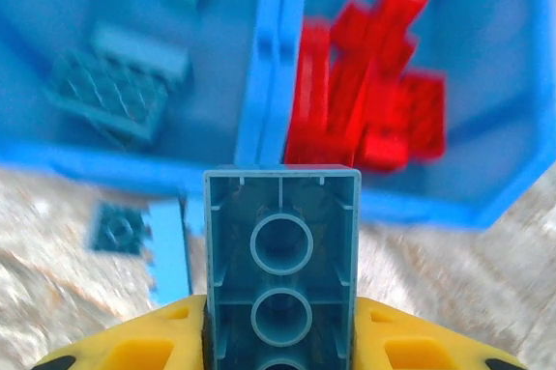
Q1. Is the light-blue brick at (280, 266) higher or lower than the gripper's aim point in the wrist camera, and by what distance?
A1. Should be 0.021 meters up.

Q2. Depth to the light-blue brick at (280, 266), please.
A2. It's 0.079 meters away.

